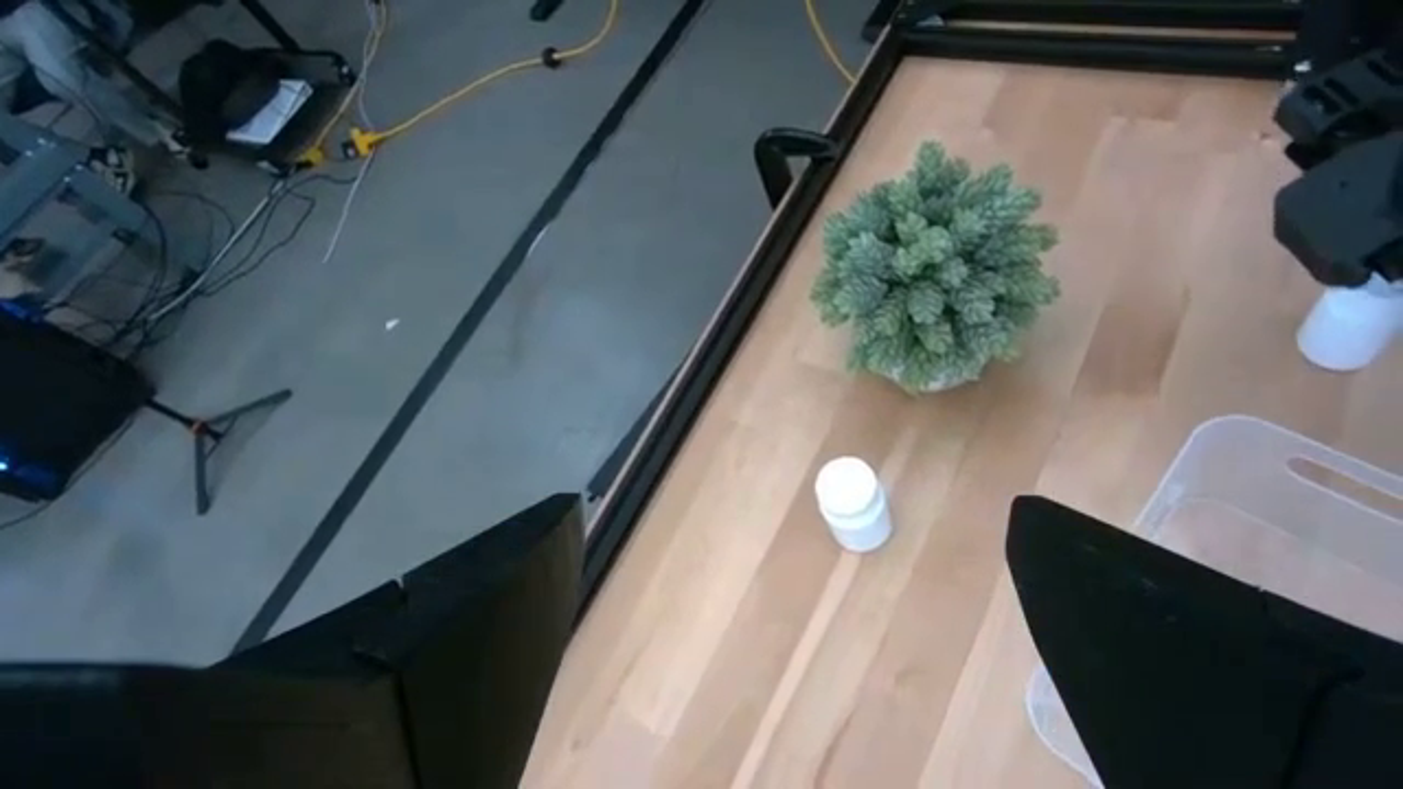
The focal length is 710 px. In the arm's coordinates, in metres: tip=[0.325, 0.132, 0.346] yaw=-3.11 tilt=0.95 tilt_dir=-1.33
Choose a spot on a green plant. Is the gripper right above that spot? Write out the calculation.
Green plant: pixel (932, 277)
Going straight down, the gripper lands at: (902, 764)
Error right in the image ≈ 0.058 m
Error up in the image ≈ 0.239 m
Image right, in the arm's axes = (cos(yaw), sin(yaw)) = (cos(-3.11), sin(-3.11)) = (-1.000, -0.032)
Image up, in the arm's axes = (-sin(yaw), cos(yaw)) = (0.032, -1.000)
Move = error right · image right + error up · image up = 0.058 · (-1.000, -0.032) + 0.239 · (0.032, -1.000) = (-0.050, -0.241) m
Target = tip + move = (0.325, 0.132) + (-0.050, -0.241) = (0.275, -0.109) m
Length of the move = √((-0.050)² + (-0.241)²) = 0.246 m
Lined up (within 0.02 m)? 0.246 ≥ 0.02, so no
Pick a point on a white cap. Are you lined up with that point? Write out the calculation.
White cap: pixel (845, 485)
Going straight down, the gripper lands at: (902, 764)
Error right in the image ≈ -0.010 m
Error up in the image ≈ 0.140 m
Image right, in the arm's axes = (cos(yaw), sin(yaw)) = (cos(-3.11), sin(-3.11)) = (-1.000, -0.032)
Image up, in the arm's axes = (-sin(yaw), cos(yaw)) = (0.032, -1.000)
Move = error right · image right + error up · image up = -0.010 · (-1.000, -0.032) + 0.140 · (0.032, -1.000) = (0.014, -0.140) m
Target = tip + move = (0.325, 0.132) + (0.014, -0.140) = (0.339, -0.008) m
Length of the move = √(0.014² + (-0.140)²) = 0.141 m
Lined up (within 0.02 m)? 0.141 ≥ 0.02, so no
